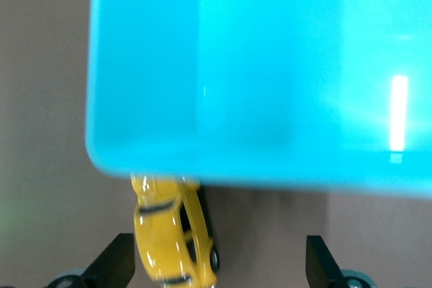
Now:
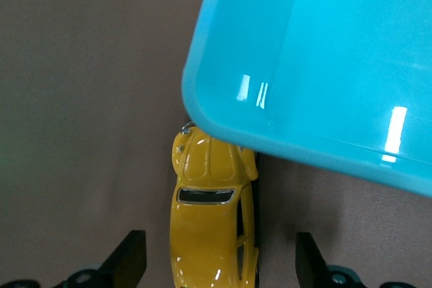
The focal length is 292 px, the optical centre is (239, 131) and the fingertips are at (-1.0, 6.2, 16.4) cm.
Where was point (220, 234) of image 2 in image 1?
[169, 235]
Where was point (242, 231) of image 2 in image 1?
[189, 229]
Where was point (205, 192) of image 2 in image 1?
[155, 206]
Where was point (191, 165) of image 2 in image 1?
[144, 186]
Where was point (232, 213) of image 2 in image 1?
[175, 218]
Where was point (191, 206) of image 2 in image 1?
[147, 217]
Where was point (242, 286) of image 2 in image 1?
[199, 270]
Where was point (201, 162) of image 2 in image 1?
[150, 182]
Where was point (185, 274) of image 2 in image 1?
[154, 267]
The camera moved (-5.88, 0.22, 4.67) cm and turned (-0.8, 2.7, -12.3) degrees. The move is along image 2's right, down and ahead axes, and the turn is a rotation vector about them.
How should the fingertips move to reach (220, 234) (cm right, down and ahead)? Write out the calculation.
In image 1: (169, 235)
Lens distortion: small
Without the rotation = (169, 235) rotated by (0.8, -2.7, 12.3) degrees = (134, 213)
Parallax in x = 134 - 220 = -86 px
Pixels from centre = 134 - 239 = -105 px
Depth = (focal length * move right - pixels from centre * move ahead) / parallax = (292 * (-5.88) - (-105) * 4.67) / (-86) = (-1716.96 - (-490.35)) / (-86) = -1226.61 / (-86) = 14.3 cm
Right of the camera = (x - centre x) * depth / focal length = (220 - 239) * 14.3 / 292 = -0.9 cm
Down from the camera = (y - centre y) * depth / focal length = (234 - 131) * 14.3 / 292 = 5.0 cm
Offset = (right, down, depth) - fingertips = (-0.9, 5.0, 14.3) - (-1.0, 6.2, 16.4) = (0.1, -1.2, -2.1) cm
Is that point where the fingertips would close? maybe
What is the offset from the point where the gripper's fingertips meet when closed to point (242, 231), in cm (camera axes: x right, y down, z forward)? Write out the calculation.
In image 1: (189, 229)
Lens distortion: small
Without the rotation = (189, 229) rotated by (0.8, -2.7, 12.3) degrees = (156, 211)
Parallax in x = 156 - 242 = -86 px
Pixels from centre = 156 - 239 = -83 px
Depth = (focal length * move right - pixels from centre * move ahead) / parallax = (292 * (-5.88) - (-83) * 4.67) / (-86) = (-1716.96 - (-387.61)) / (-86) = -1329.35 / (-86) = 15.5 cm
Right of the camera = (x - centre x) * depth / focal length = (242 - 239) * 15.5 / 292 = 0.2 cm
Down from the camera = (y - centre y) * depth / focal length = (231 - 131) * 15.5 / 292 = 5.3 cm
Offset = (right, down, depth) - fingertips = (0.2, 5.3, 15.5) - (-1.0, 6.2, 16.4) = (1.2, -0.9, -0.9) cm
Is that point where the fingertips would close? yes
